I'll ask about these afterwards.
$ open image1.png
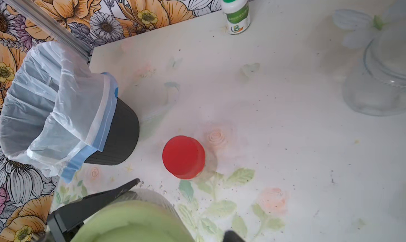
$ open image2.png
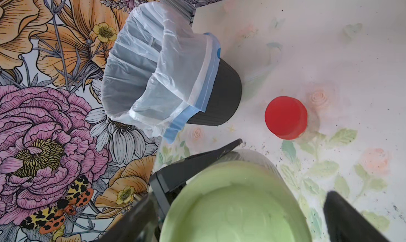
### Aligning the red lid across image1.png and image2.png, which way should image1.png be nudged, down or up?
up

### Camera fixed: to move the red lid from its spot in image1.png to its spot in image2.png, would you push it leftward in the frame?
no

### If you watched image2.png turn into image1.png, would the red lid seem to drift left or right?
left

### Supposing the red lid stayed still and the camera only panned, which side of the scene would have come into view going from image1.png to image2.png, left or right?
left

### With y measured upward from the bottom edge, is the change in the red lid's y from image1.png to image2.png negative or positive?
positive

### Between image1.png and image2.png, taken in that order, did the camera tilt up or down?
down

